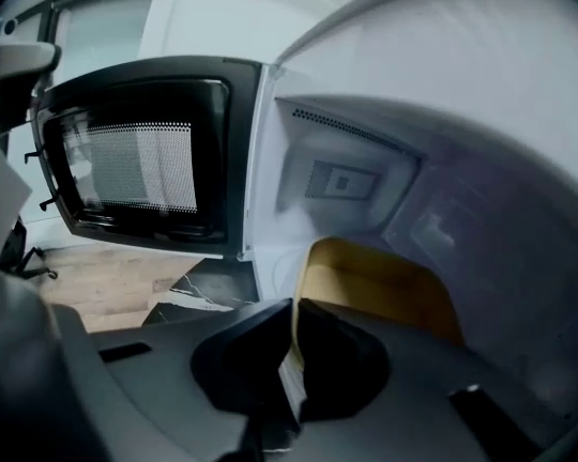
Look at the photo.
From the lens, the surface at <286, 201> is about 19.4 centimetres away.
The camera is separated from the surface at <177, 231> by 21.0 centimetres.
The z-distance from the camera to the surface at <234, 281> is 23.1 centimetres.
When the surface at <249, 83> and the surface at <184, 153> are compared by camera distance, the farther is the surface at <184, 153>.
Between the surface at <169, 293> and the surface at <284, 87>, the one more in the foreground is the surface at <284, 87>.
